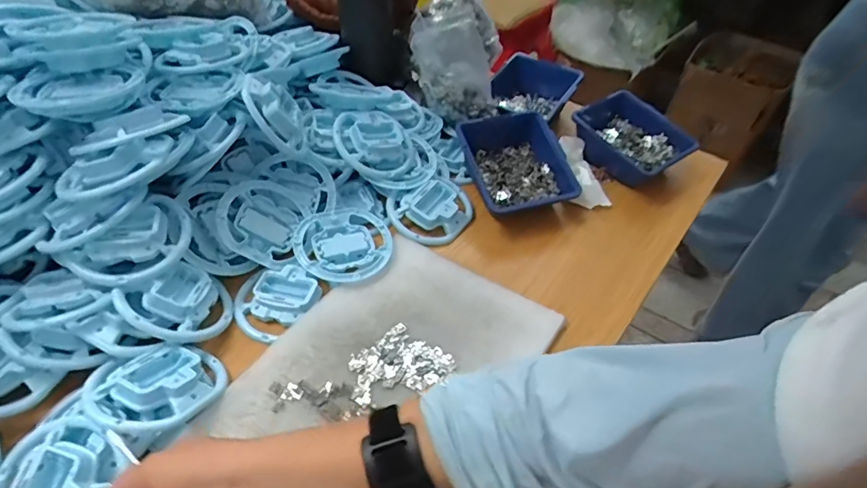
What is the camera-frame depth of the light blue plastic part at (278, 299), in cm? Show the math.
Opposite edges: (240, 328), (304, 270)
Actual size across the view ≈ 8.8 cm
Size in pixels = √((304 - 240)² + (328 - 270)²) = 86 px
Focal length ≈ 490 px
Depth = focal length · actual size / size in pixels = 490 · 8.8 / 86 = 50.1 cm
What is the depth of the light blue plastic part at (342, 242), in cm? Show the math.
Opposite edges: (291, 244), (393, 244)
Actual size across the view ≈ 11.2 cm
Size in pixels = 393 - 291 = 102 px
Depth = focal length · actual size / size in pixels = 490 · 11.2 / 102 = 53.8 cm
